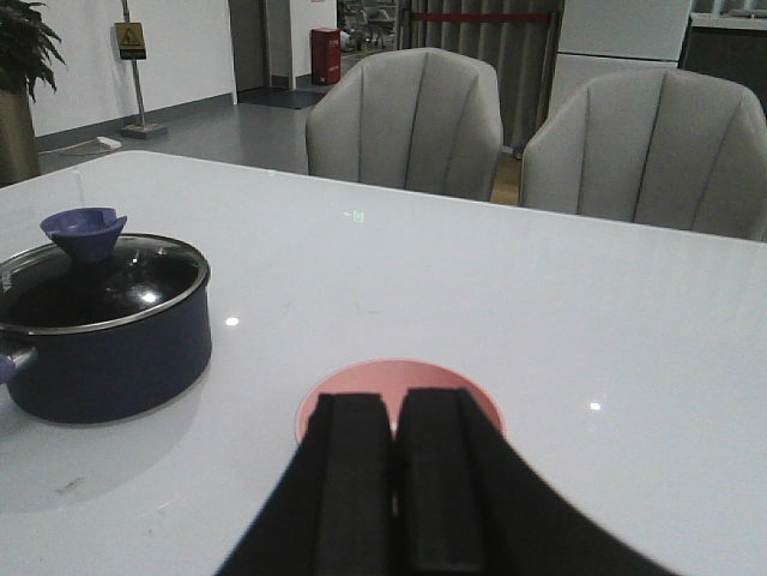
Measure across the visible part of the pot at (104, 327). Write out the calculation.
Physical span ≈ 16.7 cm
Edges: (105, 209), (105, 420)
Span in the image = 420 - 209 = 211 px
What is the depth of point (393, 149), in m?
1.379
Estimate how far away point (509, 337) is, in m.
0.573
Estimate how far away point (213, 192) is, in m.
0.932
